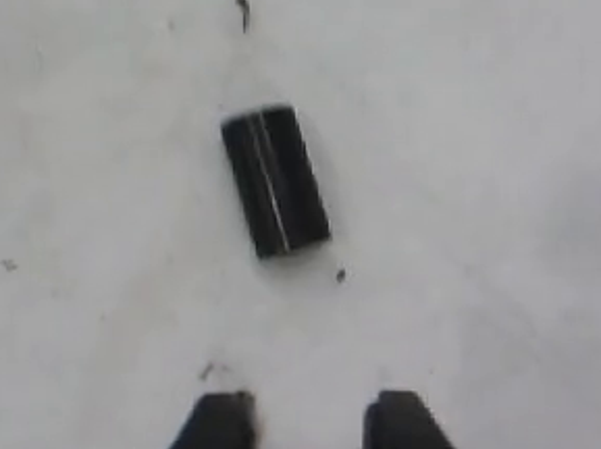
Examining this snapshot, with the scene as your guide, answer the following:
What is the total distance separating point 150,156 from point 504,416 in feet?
0.32

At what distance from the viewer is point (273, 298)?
0.740 feet

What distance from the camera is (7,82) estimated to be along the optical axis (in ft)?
0.72

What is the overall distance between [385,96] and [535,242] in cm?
4.8

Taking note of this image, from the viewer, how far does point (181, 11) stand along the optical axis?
0.731 ft

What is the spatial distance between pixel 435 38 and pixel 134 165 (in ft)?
0.24

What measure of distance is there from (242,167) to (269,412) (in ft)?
0.18

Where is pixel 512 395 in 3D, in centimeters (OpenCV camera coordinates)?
(4.8, 3.9, 23.2)

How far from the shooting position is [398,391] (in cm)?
10.8

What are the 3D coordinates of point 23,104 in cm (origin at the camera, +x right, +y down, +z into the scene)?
(-6.0, -2.6, 21.9)

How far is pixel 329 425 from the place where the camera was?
0.747 feet

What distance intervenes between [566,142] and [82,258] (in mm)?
112

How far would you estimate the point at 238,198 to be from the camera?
0.735ft

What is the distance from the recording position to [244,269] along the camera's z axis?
0.23 meters

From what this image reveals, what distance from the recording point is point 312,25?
226 mm

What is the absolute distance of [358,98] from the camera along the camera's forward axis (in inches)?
8.96

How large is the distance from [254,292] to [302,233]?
0.068 feet

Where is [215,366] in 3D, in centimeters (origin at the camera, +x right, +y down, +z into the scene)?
(-1.9, 3.1, 22.4)
